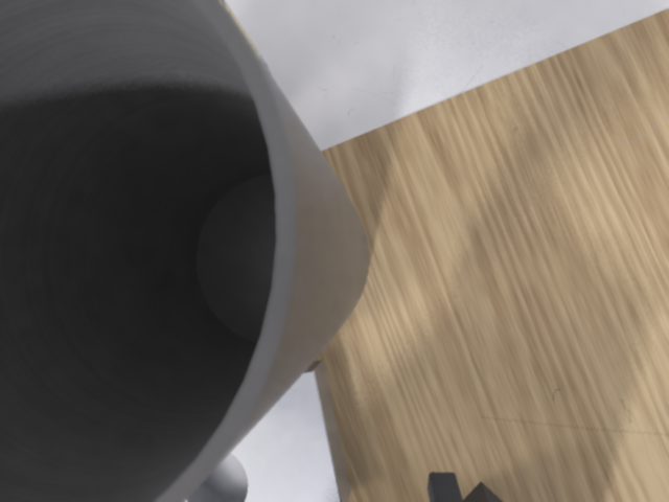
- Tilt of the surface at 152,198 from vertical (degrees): 1
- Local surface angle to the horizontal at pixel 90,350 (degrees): 89
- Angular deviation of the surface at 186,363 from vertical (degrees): 2
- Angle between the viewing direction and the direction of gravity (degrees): 9
